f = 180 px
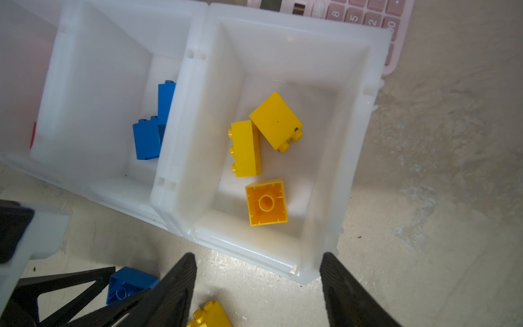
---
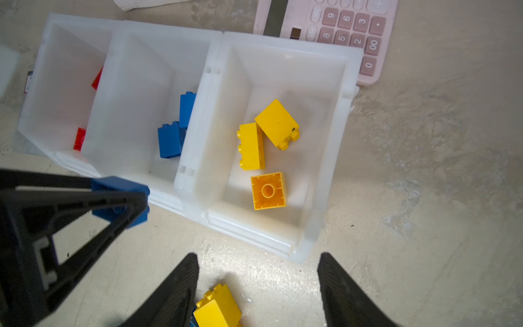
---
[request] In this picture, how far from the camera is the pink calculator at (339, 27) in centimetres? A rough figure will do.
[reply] 20 cm
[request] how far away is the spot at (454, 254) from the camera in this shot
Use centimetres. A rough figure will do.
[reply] 18 cm
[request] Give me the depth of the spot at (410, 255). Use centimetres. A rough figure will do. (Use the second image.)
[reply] 19 cm
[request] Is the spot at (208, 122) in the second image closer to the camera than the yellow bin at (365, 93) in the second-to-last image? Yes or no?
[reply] no
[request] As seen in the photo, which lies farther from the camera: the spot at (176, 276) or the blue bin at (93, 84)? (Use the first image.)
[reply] the blue bin at (93, 84)
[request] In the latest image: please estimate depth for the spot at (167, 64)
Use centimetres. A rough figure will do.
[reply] 25 cm
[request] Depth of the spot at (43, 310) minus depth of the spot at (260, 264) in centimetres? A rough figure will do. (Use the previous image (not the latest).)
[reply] 9 cm
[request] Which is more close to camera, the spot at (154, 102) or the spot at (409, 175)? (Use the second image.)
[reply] the spot at (409, 175)
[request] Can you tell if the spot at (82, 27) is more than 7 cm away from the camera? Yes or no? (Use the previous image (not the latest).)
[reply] yes
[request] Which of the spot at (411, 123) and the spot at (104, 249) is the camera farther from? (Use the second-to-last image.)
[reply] the spot at (104, 249)
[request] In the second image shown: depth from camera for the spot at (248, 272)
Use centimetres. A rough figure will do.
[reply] 23 cm
